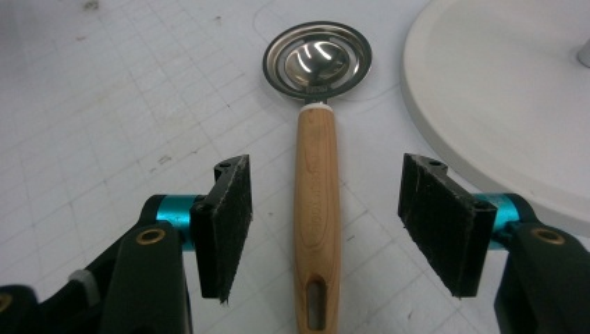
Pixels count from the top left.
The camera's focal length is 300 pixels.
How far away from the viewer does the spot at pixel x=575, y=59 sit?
Roughly 16.6 cm
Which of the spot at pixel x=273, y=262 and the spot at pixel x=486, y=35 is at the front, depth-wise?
The spot at pixel x=273, y=262
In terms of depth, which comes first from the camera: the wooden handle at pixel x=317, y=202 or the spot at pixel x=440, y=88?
The wooden handle at pixel x=317, y=202
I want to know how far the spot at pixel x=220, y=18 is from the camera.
Roughly 26.4 cm
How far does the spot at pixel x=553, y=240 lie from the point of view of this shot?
Roughly 6.4 cm
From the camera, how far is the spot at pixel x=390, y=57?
Roughly 20.7 cm
